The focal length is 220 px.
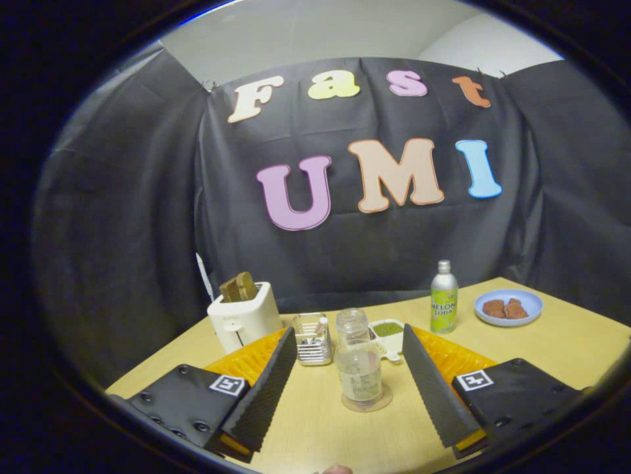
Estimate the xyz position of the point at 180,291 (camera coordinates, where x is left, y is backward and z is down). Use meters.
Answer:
(0.482, -0.621, 0.203)

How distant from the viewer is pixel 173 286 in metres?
0.591

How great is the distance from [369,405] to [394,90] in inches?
47.29

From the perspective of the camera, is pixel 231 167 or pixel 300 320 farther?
pixel 231 167

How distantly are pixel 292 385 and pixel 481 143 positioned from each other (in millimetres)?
1151

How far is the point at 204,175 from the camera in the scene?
2.638 feet

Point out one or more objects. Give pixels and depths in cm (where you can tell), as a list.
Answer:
- clear ribbed glass cup [313, 339]
- small white cup [387, 334]: 41.0 cm
- clear plastic bottle [357, 359]
- wooden table [321, 428]
- green soda bottle [443, 296]: 36.0 cm
- round brown coaster [372, 407]

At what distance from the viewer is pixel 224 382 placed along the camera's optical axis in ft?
0.205

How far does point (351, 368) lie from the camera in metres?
0.197

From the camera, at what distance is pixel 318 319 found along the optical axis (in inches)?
17.92

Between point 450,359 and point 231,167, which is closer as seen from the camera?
point 450,359

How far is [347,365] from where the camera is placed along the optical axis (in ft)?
0.654

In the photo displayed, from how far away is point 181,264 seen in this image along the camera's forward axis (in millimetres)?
662

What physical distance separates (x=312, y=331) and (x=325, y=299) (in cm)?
37.4

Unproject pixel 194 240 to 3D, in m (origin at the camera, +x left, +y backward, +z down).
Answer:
(0.486, -0.765, 0.011)

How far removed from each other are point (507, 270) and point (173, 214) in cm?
134.6

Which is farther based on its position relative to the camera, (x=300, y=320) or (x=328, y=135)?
(x=328, y=135)

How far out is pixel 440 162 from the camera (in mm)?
688
